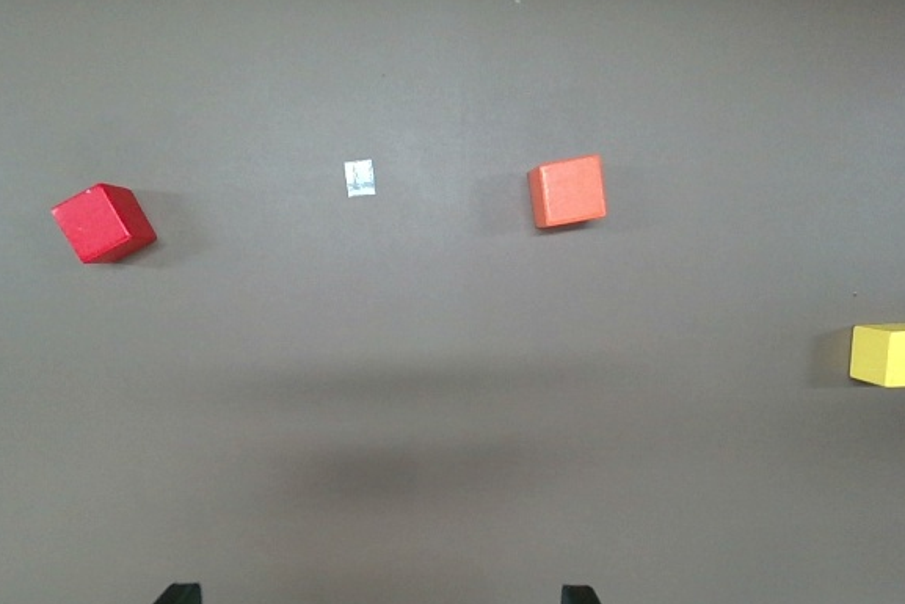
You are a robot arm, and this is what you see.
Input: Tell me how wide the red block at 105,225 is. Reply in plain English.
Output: roughly 6.3 centimetres
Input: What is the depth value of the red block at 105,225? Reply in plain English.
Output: About 49.0 centimetres.
